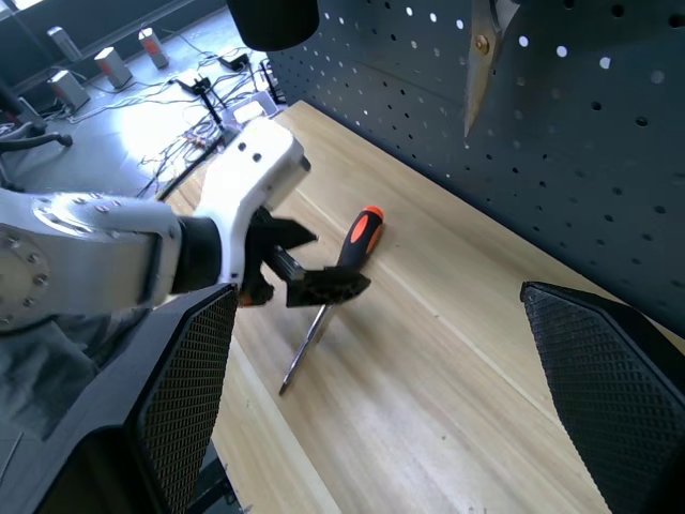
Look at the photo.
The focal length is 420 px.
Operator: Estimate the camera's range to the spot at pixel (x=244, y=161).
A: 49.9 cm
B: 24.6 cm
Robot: B
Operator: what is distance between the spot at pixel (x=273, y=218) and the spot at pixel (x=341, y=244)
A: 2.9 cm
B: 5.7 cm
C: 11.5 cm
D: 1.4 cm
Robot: C
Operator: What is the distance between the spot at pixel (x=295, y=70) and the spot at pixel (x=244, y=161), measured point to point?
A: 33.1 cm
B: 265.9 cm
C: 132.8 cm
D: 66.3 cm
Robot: A
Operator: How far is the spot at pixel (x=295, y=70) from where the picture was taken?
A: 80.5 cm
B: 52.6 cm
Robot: B
